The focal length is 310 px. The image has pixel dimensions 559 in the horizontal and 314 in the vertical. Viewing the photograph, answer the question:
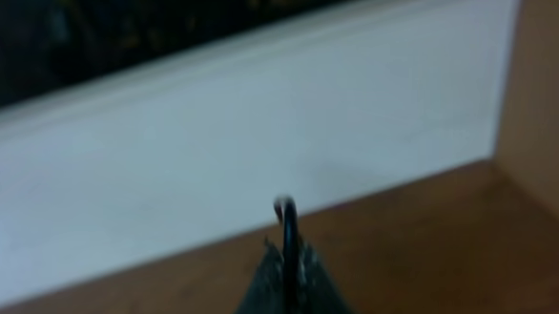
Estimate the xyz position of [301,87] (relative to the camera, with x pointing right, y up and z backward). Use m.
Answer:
(0.037, 0.114, -0.509)

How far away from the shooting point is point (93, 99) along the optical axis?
47.7 cm

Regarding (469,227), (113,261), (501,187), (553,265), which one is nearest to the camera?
(553,265)

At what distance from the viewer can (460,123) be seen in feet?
1.975

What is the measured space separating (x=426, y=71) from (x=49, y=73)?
62.7 centimetres

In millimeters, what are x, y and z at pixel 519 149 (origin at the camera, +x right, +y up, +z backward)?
(451, 14, -570)

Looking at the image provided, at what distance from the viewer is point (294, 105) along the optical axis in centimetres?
52.6

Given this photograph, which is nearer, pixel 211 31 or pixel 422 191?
pixel 211 31

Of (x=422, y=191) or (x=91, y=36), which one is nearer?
(x=91, y=36)

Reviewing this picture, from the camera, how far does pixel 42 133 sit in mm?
492

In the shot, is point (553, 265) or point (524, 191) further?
point (524, 191)

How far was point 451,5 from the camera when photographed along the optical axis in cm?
46.6

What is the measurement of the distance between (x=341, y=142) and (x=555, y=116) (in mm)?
332

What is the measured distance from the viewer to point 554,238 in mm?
502

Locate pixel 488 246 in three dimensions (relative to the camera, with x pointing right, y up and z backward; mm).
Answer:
(357, -153, -519)

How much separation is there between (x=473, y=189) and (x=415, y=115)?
204 mm

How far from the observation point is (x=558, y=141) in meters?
0.480

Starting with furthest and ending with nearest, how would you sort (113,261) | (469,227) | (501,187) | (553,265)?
1. (113,261)
2. (501,187)
3. (469,227)
4. (553,265)

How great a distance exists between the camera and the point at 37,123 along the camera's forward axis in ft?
1.588

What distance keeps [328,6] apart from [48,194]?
577 mm

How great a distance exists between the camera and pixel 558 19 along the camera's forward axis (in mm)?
412

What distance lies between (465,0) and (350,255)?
0.461m

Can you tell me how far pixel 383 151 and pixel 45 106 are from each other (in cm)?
59.0
